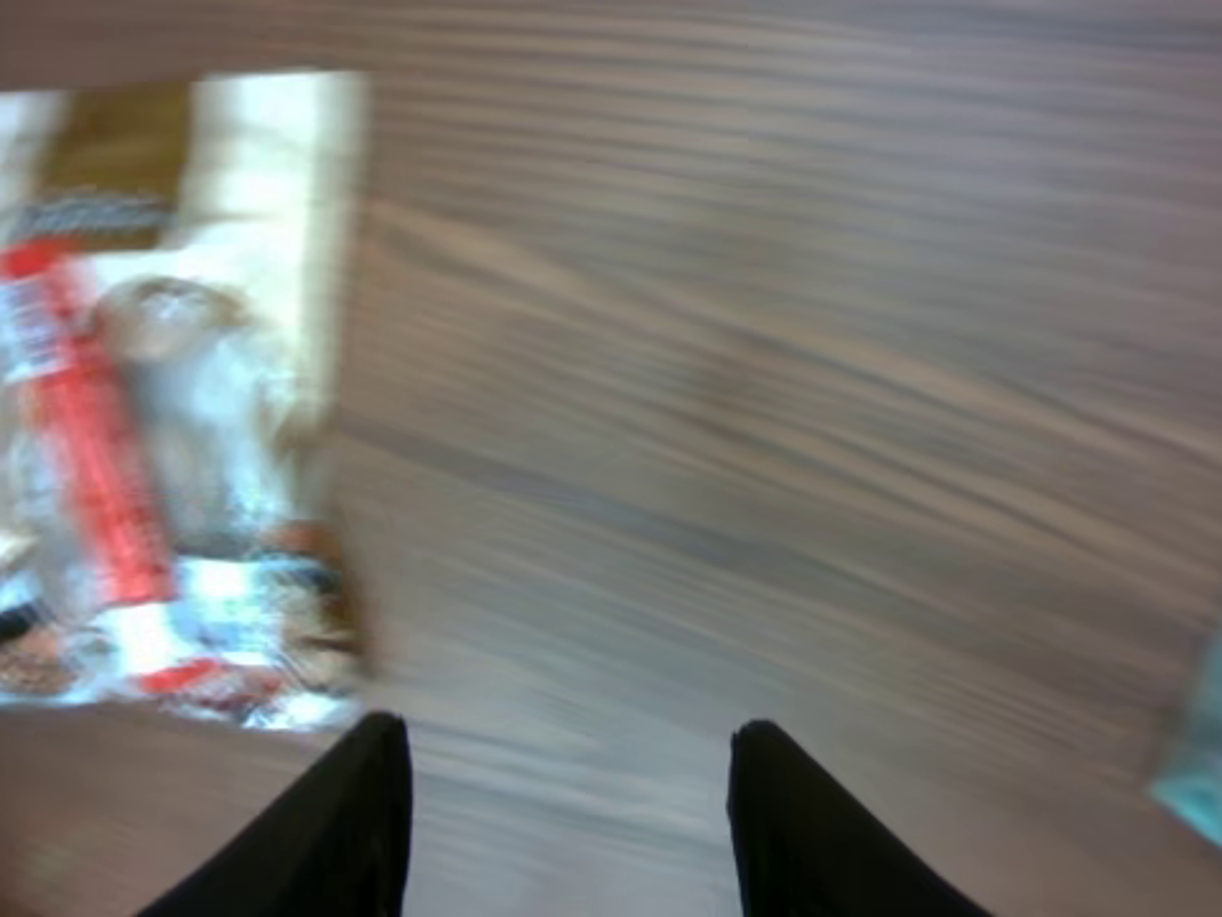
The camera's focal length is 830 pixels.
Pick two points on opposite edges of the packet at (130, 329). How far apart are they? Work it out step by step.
Physical size ≈ 21.6 cm
Endpoints: (129, 698), (132, 87)
Size in the image = √((132 − 129)² + (698 − 87)²) = 611 px
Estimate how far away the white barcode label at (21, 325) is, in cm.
28.2
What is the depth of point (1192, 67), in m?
0.218
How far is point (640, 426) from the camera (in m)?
0.269
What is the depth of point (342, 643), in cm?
30.6
